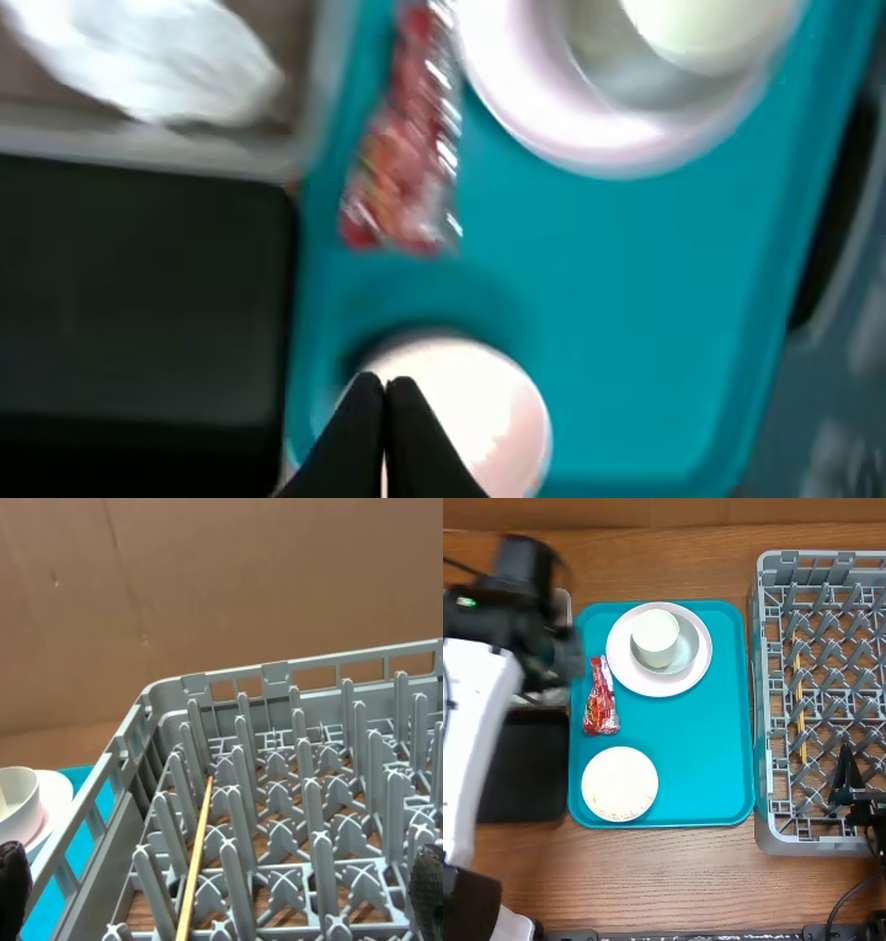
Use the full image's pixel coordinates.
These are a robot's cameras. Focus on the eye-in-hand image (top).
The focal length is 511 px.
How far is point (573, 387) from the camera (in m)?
0.329
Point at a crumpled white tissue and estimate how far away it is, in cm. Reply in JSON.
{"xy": [121, 29], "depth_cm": 23.6}
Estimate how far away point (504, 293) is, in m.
0.312
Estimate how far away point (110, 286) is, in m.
0.288
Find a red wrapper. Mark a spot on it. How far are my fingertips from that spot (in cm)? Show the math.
Where the fingertips would meet: at (381, 398), depth ≈ 9.5 cm
Red wrapper: at (409, 140), depth ≈ 27.3 cm
Ahead = object depth − fingertip depth = 27.3 − 9.5 = 17.8 cm
Right of the fingertips ≈ 1.3 cm
Down from the fingertips ≈ -7.5 cm
Straight-line distance = √(ahead² + right² + down²) = √(17.8² + 1.3² + (-7.5)²) = 19.4 cm
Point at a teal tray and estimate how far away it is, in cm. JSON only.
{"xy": [620, 295], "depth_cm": 31.9}
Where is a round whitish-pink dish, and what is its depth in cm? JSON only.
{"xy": [479, 410], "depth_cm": 30.1}
